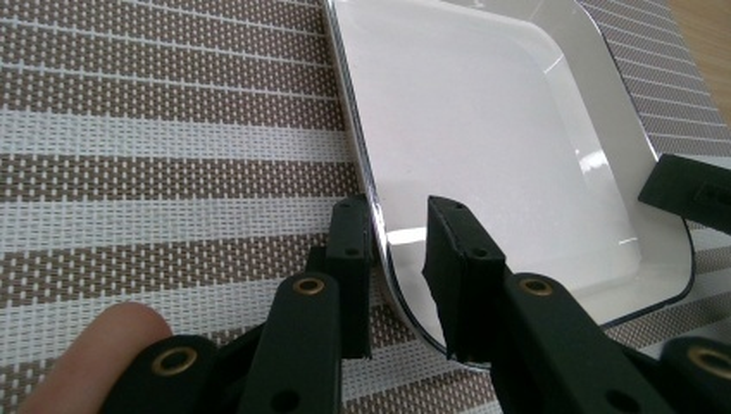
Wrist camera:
- excess range of point (x=681, y=247) relative to point (x=273, y=116): 4 cm.
- excess range of point (x=495, y=59) relative to point (x=37, y=354): 10 cm.
- excess range of point (x=681, y=130) relative to point (x=226, y=280): 14 cm.
- point (x=674, y=188) camera range: 16 cm.
- distance from point (x=495, y=59) to point (x=681, y=247): 12 cm.
- distance between point (x=674, y=188) and point (x=226, y=280): 18 cm.
- est. distance point (x=273, y=116) to point (x=681, y=130): 26 cm.
